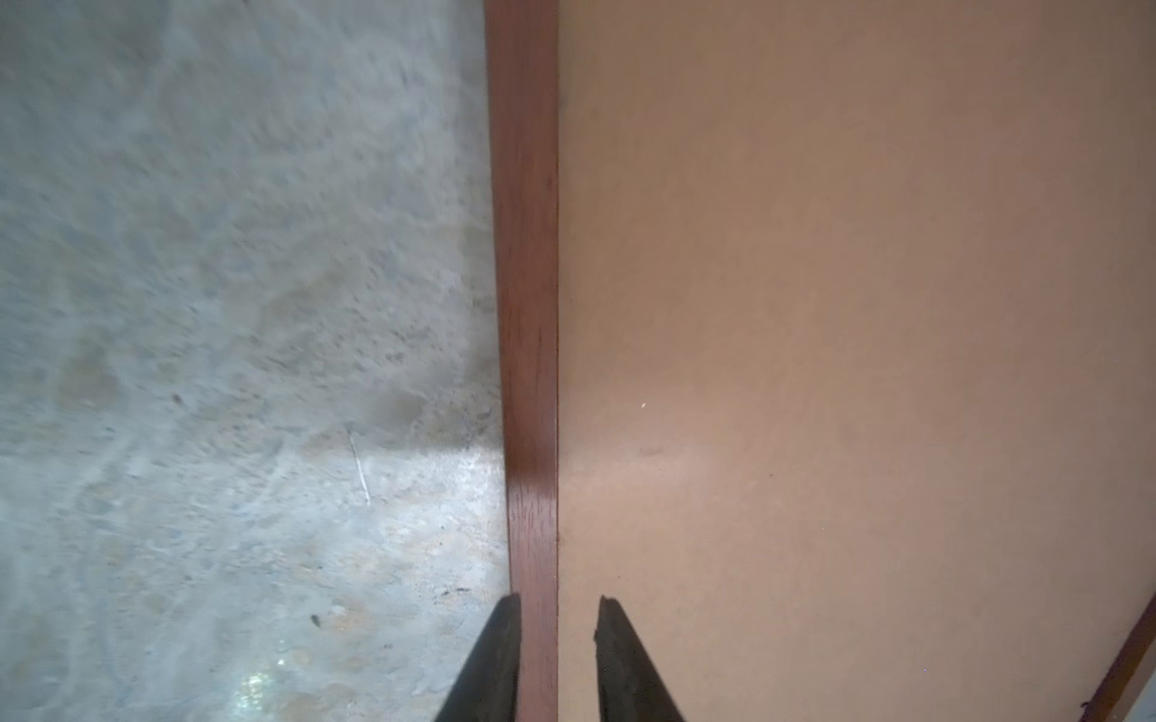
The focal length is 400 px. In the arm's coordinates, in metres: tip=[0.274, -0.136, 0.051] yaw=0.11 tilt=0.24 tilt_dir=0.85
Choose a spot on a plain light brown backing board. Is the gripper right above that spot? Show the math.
Plain light brown backing board: pixel (857, 189)
Where the gripper would land: (539, 523)
Gap right in the image ~ 0.088 m
Gap up in the image ~ 0.090 m
Image right, in the arm's axes = (cos(yaw), sin(yaw)) = (cos(0.11), sin(0.11)) = (0.994, 0.110)
Image up, in the arm's axes = (-sin(yaw), cos(yaw)) = (-0.110, 0.994)
Move = gap right * image right + gap up * image up = 0.088 * (0.994, 0.110) + 0.090 * (-0.110, 0.994) = (0.078, 0.099) m
New position = tip + move = (0.274, -0.136) + (0.078, 0.099) = (0.352, -0.037) m
Distance to move = sqrt(0.078**2 + 0.099**2) = 0.126 m
Lined up (within 0.02 m)? 0.126 >= 0.02, so no
